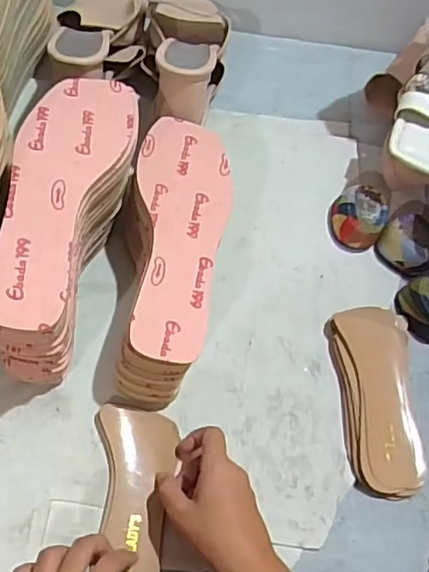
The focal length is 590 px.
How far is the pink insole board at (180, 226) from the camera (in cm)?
50.5
